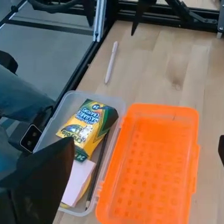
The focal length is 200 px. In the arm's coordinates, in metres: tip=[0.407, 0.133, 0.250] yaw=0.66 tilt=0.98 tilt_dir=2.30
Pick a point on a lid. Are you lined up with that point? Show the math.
Lid: pixel (150, 162)
Going straight down, the gripper lands at: (152, 218)
Offset right in the picture ≈ 0.002 m
Offset up in the picture ≈ 0.091 m
Picture right, in the arm's axes = (cos(yaw), sin(yaw)) = (cos(0.66), sin(0.66)) = (0.790, 0.613)
Picture up, in the arm's axes = (-sin(yaw), cos(yaw)) = (-0.613, 0.790)
Move = offset right × picture right + offset up × picture up = 0.002 × (0.790, 0.613) + 0.091 × (-0.613, 0.790) = (-0.054, 0.073) m
Target = tip + move = (0.407, 0.133) + (-0.054, 0.073) = (0.353, 0.206) m
Distance to move = √((-0.054)² + 0.073²) = 0.091 m
Lined up (within 0.02 m)? 0.091 ≥ 0.02, so no
